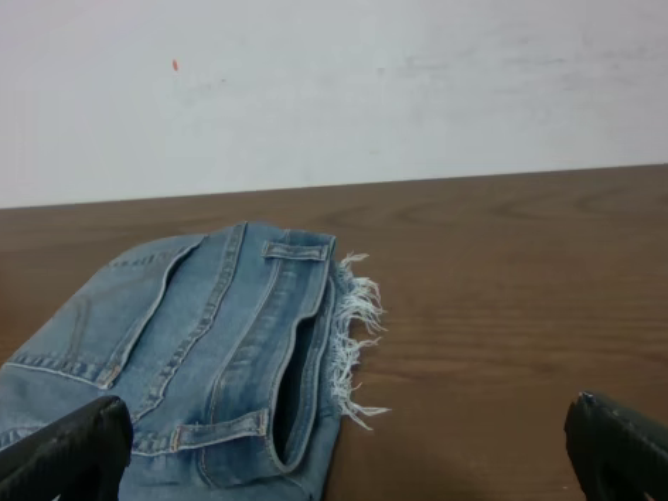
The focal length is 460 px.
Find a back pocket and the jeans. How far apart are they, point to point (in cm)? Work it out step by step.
Back pocket: pixel (81, 346), depth ≈ 29.2 cm
Jeans: pixel (200, 331), depth ≈ 29.2 cm
Offset in the image plane ≈ 7.7 cm
Depth offset = 29.2 - 29.2 = 0.0 cm
Distance = sqrt(offset in the image plane^2 + depth offset^2) = sqrt(7.7^2 + 0.0^2) = 7.7 cm
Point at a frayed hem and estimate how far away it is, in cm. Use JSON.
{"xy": [361, 302], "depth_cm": 34.6}
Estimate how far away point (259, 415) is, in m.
0.213
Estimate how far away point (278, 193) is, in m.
0.611
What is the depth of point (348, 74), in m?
0.549
